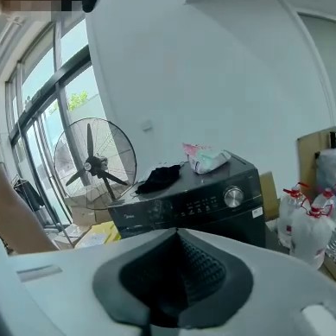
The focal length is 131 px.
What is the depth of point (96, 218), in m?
1.172
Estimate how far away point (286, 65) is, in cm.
80.6
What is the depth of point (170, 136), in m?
1.104
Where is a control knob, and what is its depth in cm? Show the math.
Pixel: (233, 197)
Opposite edges: (226, 204), (241, 189)
Span in the image = sqrt((241 - 226)**2 + (204 - 189)**2) = 21 px
Actual span ~ 6.3 cm
Depth = focal length * actual span / span in the image = 131 * 6.3 / 21 = 39.3 cm
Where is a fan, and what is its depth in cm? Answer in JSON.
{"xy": [95, 161], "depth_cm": 92.5}
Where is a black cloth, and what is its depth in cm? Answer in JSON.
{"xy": [161, 178], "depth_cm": 58.6}
